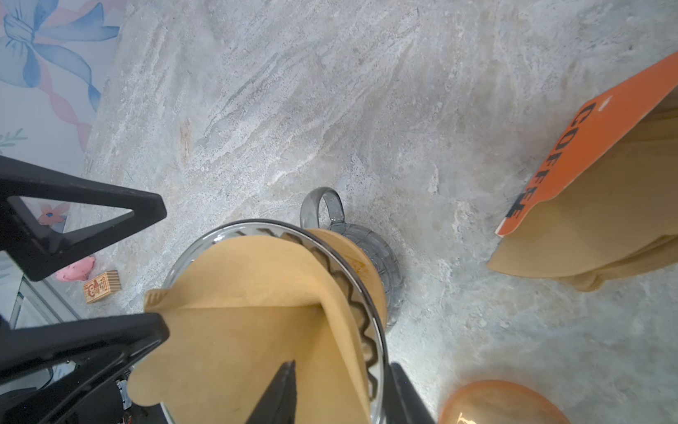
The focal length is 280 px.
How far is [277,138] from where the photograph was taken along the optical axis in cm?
32.1

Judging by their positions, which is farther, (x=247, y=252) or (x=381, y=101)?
(x=381, y=101)

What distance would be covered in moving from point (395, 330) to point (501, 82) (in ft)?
0.75

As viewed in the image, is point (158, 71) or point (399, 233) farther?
point (158, 71)

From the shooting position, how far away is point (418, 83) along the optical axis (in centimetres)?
26.6

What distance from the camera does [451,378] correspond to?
243 mm

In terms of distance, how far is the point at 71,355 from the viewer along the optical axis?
0.09 metres

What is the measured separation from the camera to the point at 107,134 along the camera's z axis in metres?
0.43

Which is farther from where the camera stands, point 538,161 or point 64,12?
point 64,12

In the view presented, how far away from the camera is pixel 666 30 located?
0.20 meters

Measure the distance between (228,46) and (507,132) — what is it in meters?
0.33

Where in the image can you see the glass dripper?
(205, 240)

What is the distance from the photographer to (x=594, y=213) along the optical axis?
164mm

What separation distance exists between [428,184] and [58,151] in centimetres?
61.1

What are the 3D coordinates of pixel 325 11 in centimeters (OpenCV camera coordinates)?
(-1.4, -20.3, 30.6)

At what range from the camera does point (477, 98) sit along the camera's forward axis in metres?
0.25

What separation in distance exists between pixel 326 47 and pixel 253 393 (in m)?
0.30

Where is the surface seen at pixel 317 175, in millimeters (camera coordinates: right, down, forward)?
(-24, -37, 301)

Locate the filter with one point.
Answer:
(244, 315)
